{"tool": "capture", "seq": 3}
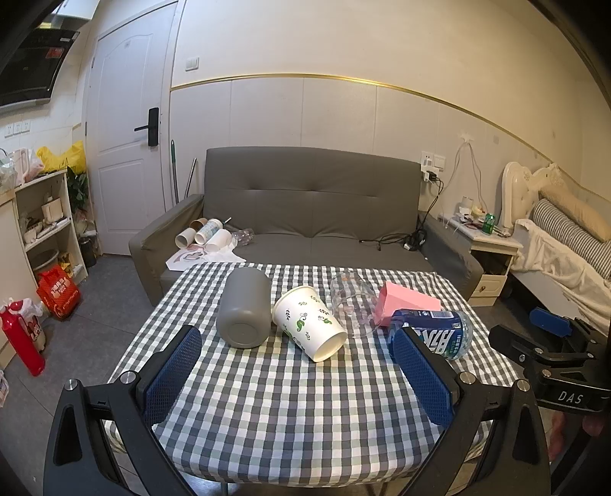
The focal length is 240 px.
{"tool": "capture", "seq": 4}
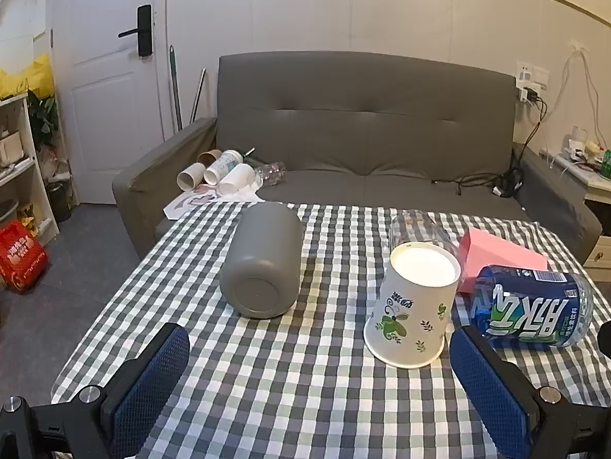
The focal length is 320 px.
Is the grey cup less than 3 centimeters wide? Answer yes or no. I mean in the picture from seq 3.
No.
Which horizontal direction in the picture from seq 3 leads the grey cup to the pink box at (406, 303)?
right
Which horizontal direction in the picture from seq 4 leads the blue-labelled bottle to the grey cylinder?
left
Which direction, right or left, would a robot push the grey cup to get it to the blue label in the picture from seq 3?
right
